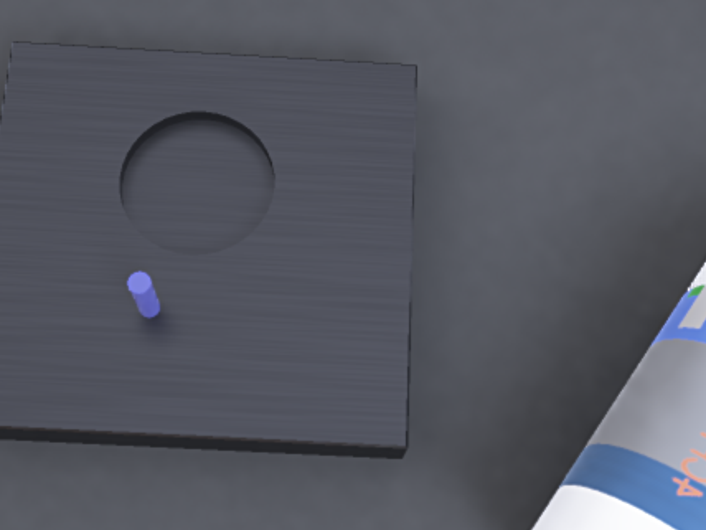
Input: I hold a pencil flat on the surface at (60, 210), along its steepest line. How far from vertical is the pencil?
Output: Around 90 deg
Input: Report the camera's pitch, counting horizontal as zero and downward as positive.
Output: Around 72 deg
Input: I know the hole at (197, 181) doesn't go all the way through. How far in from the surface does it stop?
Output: Around 0.2 inches
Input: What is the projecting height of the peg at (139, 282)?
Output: Around 0.7 inches
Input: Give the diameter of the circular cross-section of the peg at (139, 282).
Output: Around 0.2 inches
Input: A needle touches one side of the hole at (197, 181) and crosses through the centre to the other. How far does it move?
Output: Around 1.4 inches
